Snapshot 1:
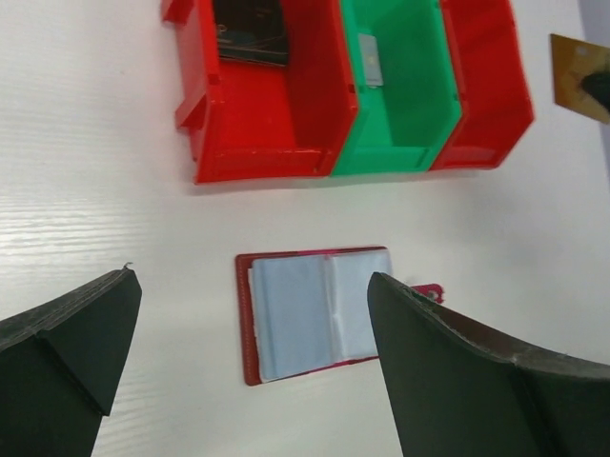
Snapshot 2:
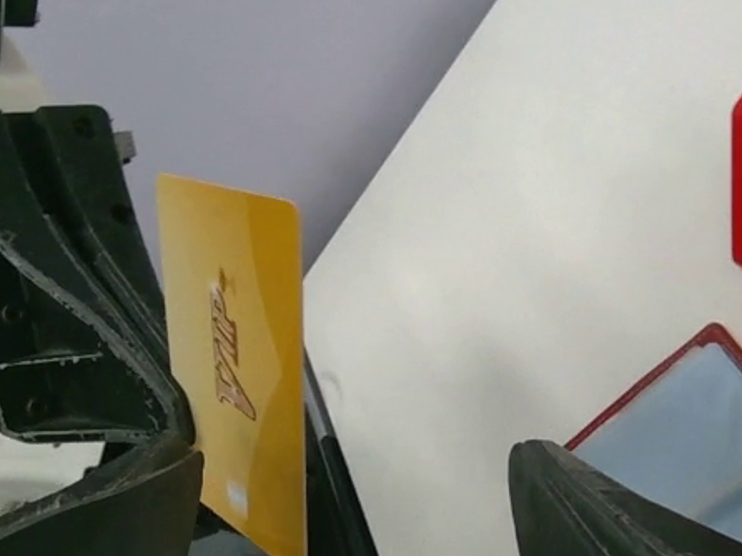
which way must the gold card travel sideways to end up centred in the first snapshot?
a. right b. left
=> b
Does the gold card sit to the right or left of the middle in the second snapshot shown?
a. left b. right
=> a
